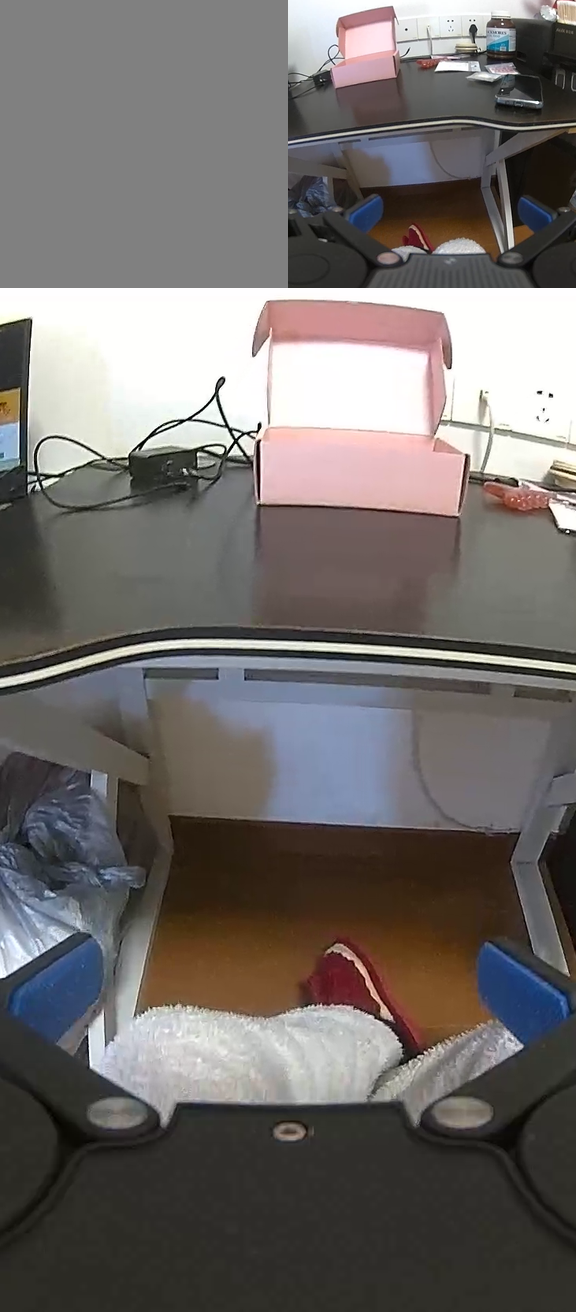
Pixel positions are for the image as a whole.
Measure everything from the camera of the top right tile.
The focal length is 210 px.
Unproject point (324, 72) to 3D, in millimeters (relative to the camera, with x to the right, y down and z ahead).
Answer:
(-363, -239, 607)

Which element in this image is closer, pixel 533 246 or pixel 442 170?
pixel 533 246

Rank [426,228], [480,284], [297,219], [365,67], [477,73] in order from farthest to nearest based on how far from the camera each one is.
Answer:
[426,228] → [365,67] → [477,73] → [297,219] → [480,284]

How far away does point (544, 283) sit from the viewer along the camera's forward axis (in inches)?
1.54

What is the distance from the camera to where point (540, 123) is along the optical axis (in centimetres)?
25.9

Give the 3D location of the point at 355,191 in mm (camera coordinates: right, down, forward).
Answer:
(-428, 260, 1091)

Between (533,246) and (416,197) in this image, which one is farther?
(416,197)

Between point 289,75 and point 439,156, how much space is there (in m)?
0.856

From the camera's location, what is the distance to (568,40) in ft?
1.456

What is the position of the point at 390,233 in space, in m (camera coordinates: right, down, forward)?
(-0.212, 0.443, 0.960)

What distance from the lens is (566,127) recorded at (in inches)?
10.45

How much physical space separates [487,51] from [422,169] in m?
0.685

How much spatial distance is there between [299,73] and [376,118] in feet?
2.509

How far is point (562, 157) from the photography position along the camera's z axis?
66.9cm

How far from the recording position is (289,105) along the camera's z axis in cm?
46.0

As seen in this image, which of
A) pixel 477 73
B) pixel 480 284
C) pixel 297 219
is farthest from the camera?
pixel 477 73

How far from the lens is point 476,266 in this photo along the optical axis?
0.051 metres

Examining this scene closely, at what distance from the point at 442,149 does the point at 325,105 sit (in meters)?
0.703

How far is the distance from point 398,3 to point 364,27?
221 mm

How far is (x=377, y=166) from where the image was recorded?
1.079m

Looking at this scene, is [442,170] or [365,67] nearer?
[365,67]

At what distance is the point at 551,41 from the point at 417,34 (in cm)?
49.3

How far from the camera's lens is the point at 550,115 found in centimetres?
27.4
